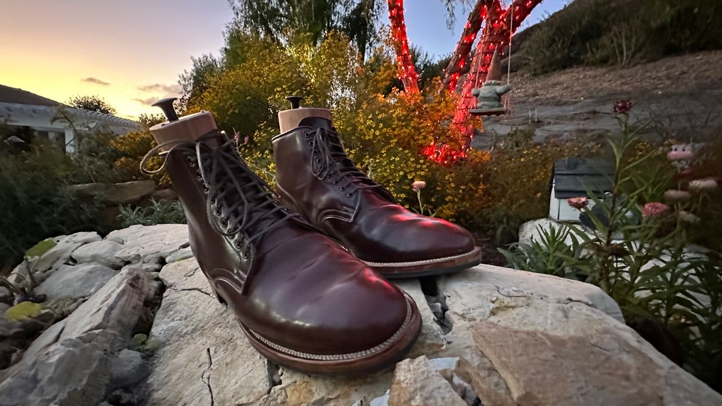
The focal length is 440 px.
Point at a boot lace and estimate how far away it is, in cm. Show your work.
Position in the image: (228, 190)
Opposite edges: (168, 142), (272, 228)
Size in the image = √((272 − 168)² + (228 − 142)²) = 135 px
Physical size ≈ 11.9 cm
Depth = focal length × physical size ÷ size in the image = 440 × 11.9 ÷ 135 = 38.8 cm
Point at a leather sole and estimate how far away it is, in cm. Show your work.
Position in the image: (347, 359)
Opposite edges: (262, 355), (415, 341)
Size in the image = √((415 − 262)² + (355 − 341)²) = 154 px
Physical size ≈ 10.8 cm
Depth = focal length × physical size ÷ size in the image = 440 × 10.8 ÷ 154 = 30.9 cm
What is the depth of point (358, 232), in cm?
45.0
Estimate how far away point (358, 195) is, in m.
0.465
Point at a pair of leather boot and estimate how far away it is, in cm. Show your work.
Position in the image: (306, 243)
Opposite edges: (156, 125), (416, 333)
Size in the image = √((416 − 156)² + (333 − 125)²) = 333 px
Physical size ≈ 28.8 cm
Depth = focal length × physical size ÷ size in the image = 440 × 28.8 ÷ 333 = 38.1 cm
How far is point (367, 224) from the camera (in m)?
0.450
